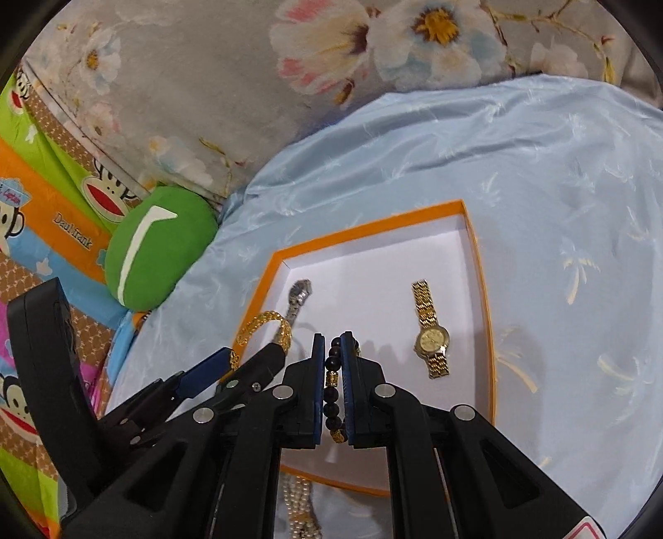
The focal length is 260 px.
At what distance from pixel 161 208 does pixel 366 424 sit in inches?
26.01

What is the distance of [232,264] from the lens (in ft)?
1.330

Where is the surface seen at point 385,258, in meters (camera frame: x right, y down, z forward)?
(0.048, -0.019, 0.232)

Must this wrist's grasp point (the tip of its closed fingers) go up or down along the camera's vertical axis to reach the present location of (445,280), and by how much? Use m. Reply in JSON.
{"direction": "up", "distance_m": 0.036}

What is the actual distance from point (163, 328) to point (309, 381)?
0.468 metres

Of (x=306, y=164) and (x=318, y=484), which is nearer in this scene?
(x=318, y=484)

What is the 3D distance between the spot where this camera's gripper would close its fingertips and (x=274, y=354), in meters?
0.043

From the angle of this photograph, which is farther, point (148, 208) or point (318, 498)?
point (148, 208)

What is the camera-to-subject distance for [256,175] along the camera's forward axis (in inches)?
20.03

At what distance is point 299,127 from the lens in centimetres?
41.5

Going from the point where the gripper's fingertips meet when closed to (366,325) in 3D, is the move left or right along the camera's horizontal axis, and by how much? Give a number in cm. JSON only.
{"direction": "right", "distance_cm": 2.5}

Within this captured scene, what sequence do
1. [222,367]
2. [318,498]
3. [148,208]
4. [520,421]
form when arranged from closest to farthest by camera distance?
[520,421]
[318,498]
[222,367]
[148,208]

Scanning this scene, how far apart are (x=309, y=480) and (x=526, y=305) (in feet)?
0.587

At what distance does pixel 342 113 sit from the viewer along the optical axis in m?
0.382

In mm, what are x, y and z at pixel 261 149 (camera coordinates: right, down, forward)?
(-144, -260, 457)

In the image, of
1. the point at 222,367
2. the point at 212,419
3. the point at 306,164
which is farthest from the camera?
the point at 306,164

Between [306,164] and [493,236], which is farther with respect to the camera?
[306,164]

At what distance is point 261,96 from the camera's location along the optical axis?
0.353 meters

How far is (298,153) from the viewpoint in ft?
1.290

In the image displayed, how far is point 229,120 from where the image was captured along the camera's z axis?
393mm

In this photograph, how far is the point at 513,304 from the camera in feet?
0.465

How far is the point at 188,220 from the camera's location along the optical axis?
52.5 cm

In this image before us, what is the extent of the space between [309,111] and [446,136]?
0.815 ft

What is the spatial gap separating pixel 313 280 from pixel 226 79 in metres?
0.386

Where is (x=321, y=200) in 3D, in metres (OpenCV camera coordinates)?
(-0.017, -0.117, 0.371)

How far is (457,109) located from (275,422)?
36.5 centimetres

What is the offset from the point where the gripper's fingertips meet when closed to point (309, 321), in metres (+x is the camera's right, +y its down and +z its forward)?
(-0.023, 0.002, 0.104)
